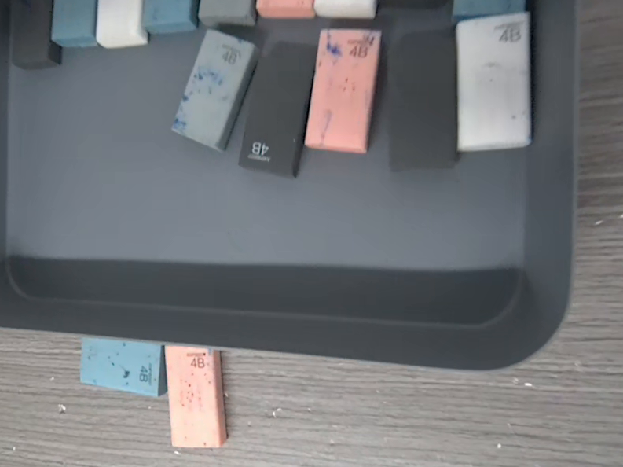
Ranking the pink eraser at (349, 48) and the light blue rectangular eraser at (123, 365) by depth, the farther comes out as the light blue rectangular eraser.
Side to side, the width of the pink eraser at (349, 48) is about 0.024 m.
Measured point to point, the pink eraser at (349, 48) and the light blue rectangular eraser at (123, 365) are 0.166 m apart.
